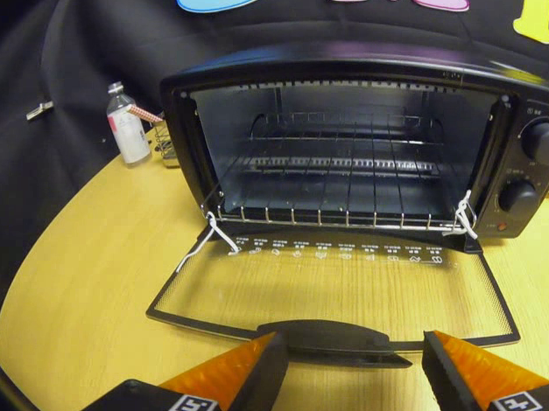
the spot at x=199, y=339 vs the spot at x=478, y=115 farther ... the spot at x=199, y=339
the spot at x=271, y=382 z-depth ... 10.8cm
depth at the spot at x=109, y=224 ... 39.5cm
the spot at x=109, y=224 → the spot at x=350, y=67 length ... 40.7cm
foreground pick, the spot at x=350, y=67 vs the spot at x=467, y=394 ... the spot at x=467, y=394
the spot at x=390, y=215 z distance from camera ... 22.6cm
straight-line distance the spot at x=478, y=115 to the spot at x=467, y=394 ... 23.0cm
